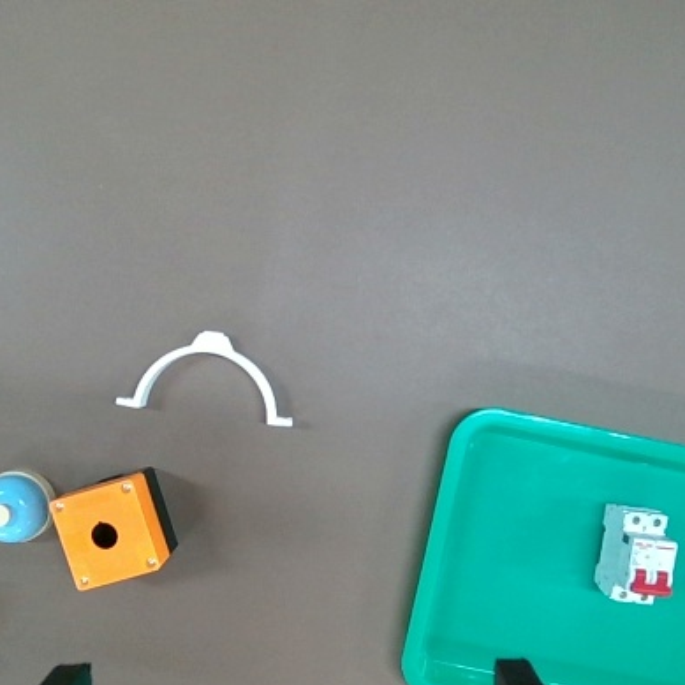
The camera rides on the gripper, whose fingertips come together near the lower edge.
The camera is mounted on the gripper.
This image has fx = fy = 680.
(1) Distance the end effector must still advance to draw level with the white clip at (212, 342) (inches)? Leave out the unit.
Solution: 16.9
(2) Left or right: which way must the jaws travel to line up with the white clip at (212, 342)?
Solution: left
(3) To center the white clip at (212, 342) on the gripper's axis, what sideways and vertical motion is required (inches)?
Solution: left by 3.7; up by 3.2
